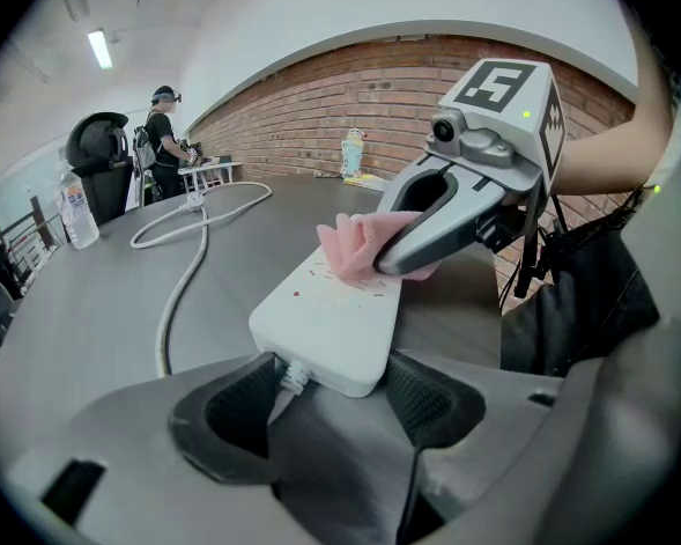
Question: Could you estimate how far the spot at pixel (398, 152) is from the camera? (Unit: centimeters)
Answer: 66.3 centimeters

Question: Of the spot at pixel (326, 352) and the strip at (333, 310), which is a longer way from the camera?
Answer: The strip at (333, 310)

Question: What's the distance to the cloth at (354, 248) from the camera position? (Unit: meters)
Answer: 0.118 meters

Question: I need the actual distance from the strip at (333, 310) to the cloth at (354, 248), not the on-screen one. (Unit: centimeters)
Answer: 4.4 centimeters

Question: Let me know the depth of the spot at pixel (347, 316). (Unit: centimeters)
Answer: 10.6 centimeters

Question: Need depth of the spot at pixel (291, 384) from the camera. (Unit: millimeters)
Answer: 90 millimeters

